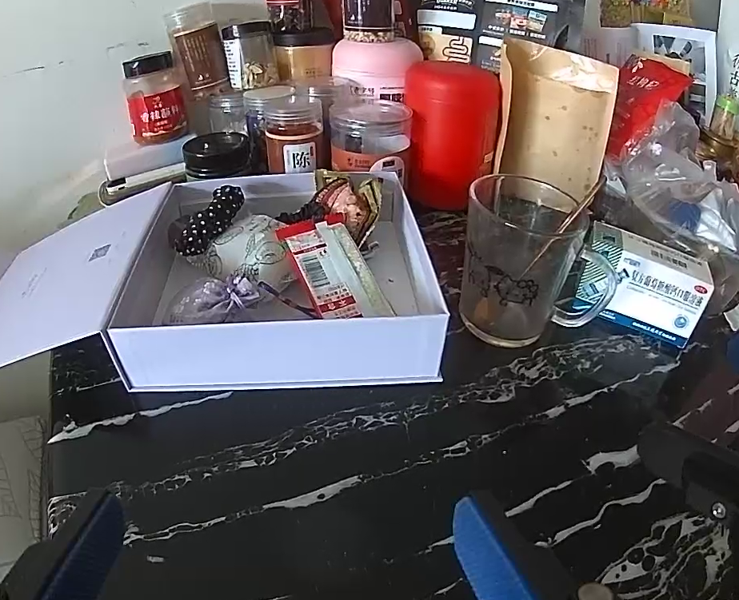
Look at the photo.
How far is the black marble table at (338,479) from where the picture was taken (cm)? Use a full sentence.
Relative to the camera, the black marble table at (338,479) sits at a depth of 27.9 centimetres.
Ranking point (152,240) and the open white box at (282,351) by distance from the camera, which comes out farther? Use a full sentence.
Between point (152,240) and the open white box at (282,351), the one lying at greater depth is point (152,240).
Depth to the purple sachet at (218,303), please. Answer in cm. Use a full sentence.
From the viewpoint of this photo, the purple sachet at (218,303) is 34.4 centimetres away.
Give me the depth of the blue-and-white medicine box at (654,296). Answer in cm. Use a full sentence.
The blue-and-white medicine box at (654,296) is at a depth of 37.5 centimetres.
